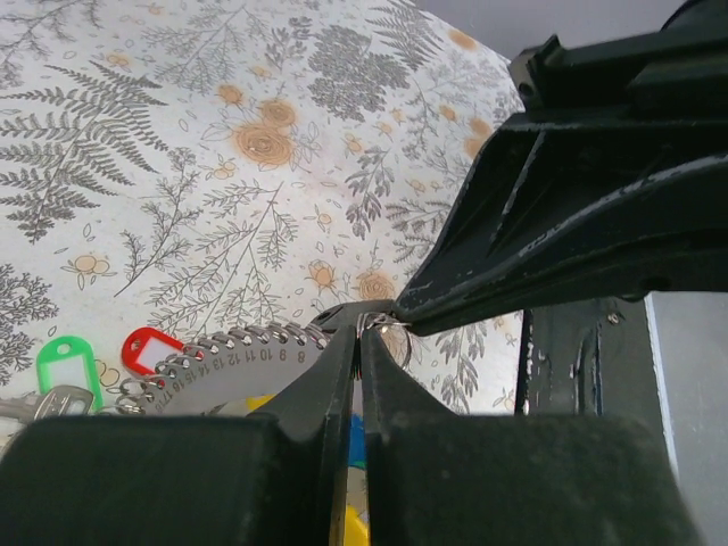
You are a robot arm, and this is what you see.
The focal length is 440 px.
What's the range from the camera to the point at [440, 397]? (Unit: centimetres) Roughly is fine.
Roughly 27 centimetres.
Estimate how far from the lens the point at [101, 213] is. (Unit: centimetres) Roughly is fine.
Somewhere near 25 centimetres.
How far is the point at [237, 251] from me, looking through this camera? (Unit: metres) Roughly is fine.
Roughly 0.27 metres from the viewpoint.
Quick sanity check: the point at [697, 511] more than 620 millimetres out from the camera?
nope
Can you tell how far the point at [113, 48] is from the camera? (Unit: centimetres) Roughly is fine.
I'd estimate 32 centimetres.
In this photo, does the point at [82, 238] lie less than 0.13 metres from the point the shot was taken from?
nope
